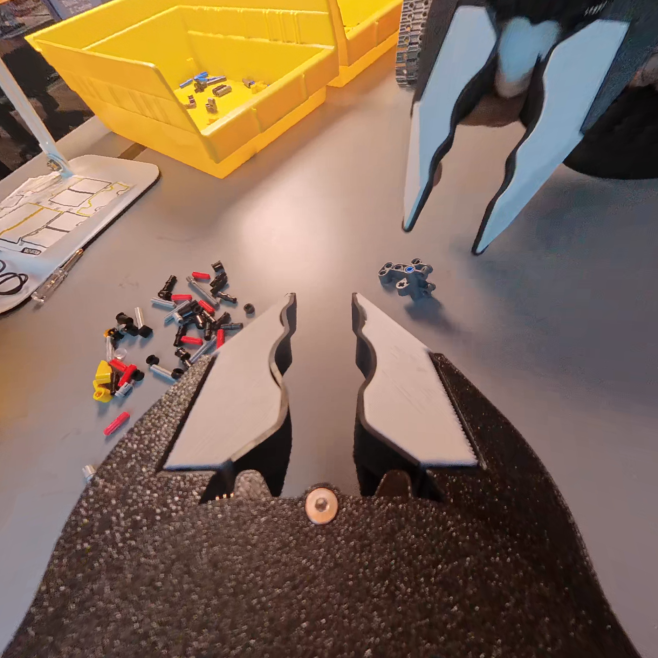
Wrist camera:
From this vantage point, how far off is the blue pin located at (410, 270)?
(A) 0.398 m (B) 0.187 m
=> B
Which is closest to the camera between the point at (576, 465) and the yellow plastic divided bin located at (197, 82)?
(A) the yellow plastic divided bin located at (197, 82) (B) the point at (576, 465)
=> B
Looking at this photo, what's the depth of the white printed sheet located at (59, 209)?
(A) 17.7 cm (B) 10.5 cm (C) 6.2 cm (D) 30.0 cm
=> D
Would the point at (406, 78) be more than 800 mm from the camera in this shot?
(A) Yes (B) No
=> B
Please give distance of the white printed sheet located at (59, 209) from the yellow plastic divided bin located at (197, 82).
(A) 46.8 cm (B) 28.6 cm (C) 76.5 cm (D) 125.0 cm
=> B
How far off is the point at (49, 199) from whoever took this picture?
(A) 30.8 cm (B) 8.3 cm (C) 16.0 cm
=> A
